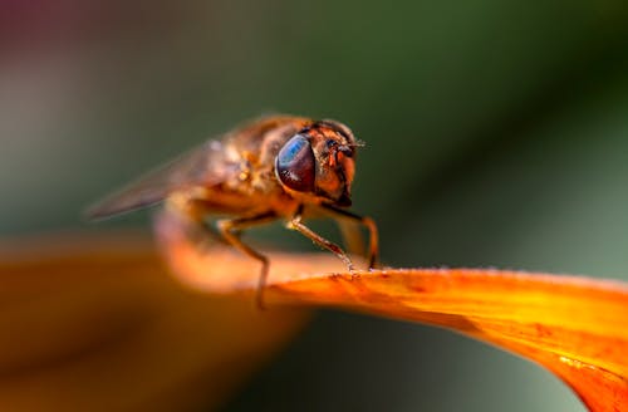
What's the camera's distance to the fly, in metres? Answer in JSON.
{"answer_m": 0.060}
What depth does the camera see the surface at (534, 127) at, in metres? Answer in JSON.
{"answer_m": 0.077}
What distance separates the surface at (577, 28) from the camera, in metres? Answer in JSON.
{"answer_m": 0.078}
What is the Euclidean distance between the surface at (431, 113) and the fly located at (258, 184), in metres? Answer in JSON.
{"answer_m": 0.023}
How far is the surface at (431, 113) from me, looking through this camera, in metres? Answer in JSON.
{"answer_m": 0.081}
So how far away from us is the surface at (535, 8) in this picture, in metres? Answer in JSON.
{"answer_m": 0.078}
I'm wondering how far the surface at (535, 8) is from the surface at (534, 127). Answer in metres. Answer in JSON.
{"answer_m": 0.006}
